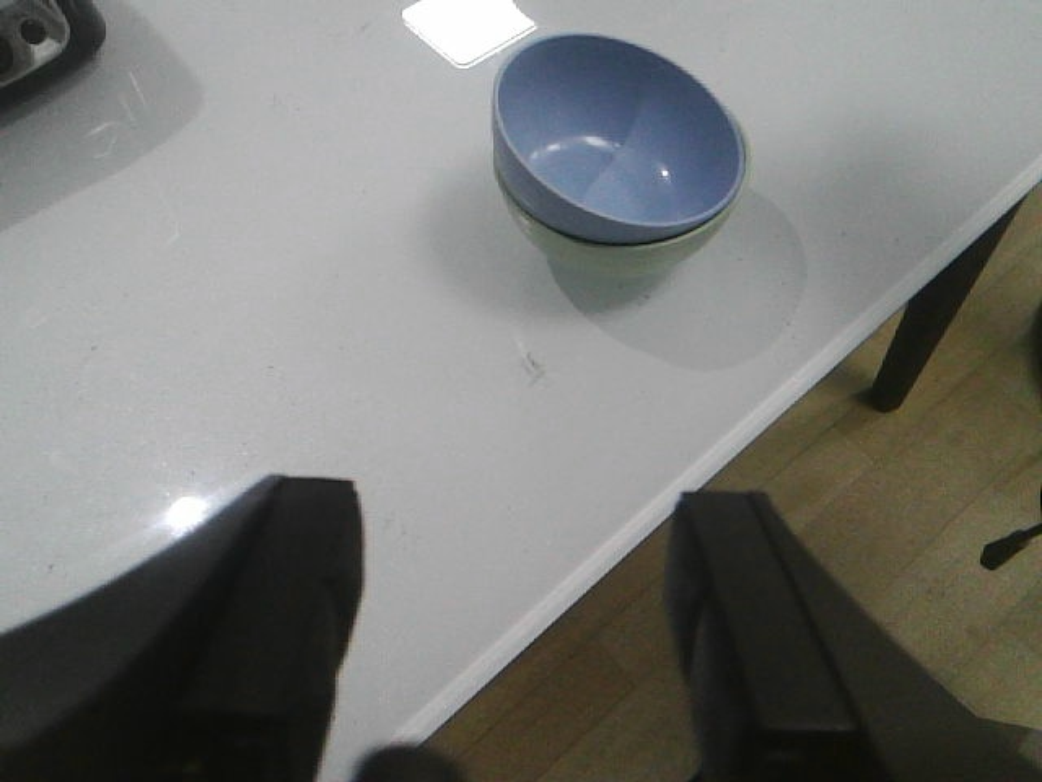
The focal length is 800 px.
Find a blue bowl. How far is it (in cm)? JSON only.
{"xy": [616, 150], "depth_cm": 46.4}
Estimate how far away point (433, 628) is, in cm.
34.7
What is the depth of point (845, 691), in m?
0.07
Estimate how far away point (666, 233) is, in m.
0.38
